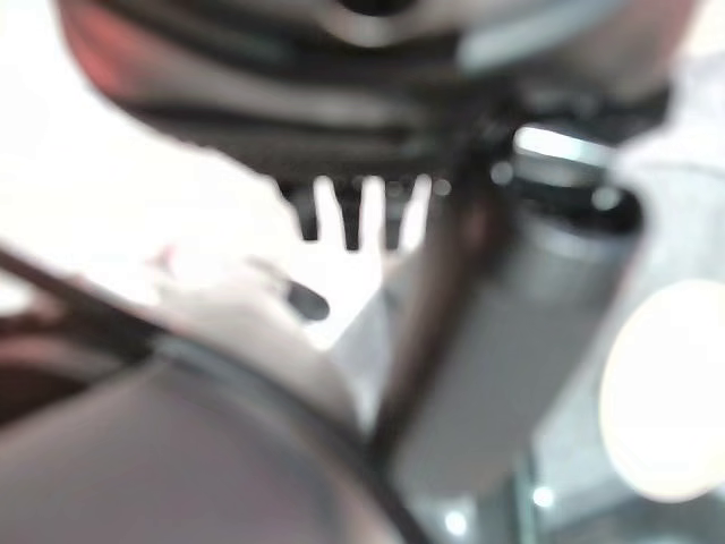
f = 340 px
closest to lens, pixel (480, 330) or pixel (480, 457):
Pixel (480, 330).
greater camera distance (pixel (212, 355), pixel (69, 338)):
Pixel (69, 338).
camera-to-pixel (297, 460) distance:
0.07 meters.
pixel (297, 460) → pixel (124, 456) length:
0.04 meters.
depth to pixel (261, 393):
0.08 meters.
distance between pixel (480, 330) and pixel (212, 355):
0.06 meters.
